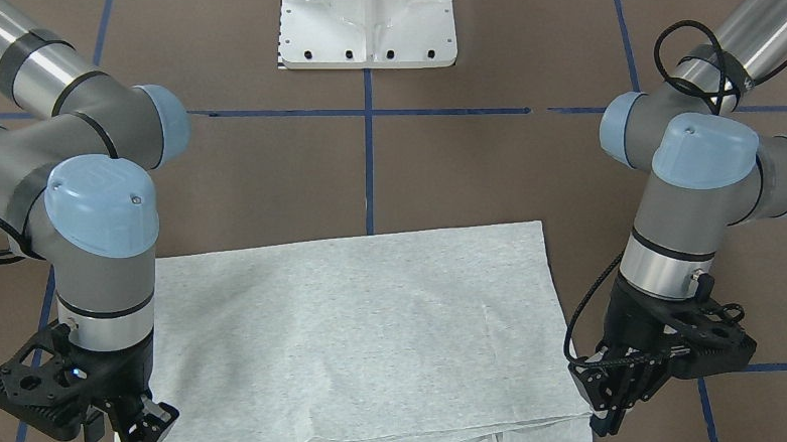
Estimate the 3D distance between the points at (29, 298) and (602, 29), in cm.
89.8
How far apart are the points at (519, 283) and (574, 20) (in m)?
0.475
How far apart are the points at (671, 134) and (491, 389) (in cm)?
37.2
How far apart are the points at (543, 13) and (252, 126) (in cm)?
49.0
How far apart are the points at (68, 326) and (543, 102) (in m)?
0.720
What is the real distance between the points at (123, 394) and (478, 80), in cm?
67.4
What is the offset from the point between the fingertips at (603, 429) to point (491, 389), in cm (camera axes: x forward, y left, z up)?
8.4, 11.1, 3.1
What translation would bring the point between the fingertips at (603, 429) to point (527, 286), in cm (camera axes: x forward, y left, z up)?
14.3, 5.9, 15.3
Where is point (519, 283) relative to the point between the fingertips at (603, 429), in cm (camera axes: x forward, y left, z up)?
14.4, 6.9, 15.7
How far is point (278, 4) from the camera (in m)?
1.072
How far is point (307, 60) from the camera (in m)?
1.017
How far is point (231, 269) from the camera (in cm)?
86.8
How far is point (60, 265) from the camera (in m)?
0.530
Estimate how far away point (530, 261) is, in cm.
89.3
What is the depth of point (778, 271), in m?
0.922
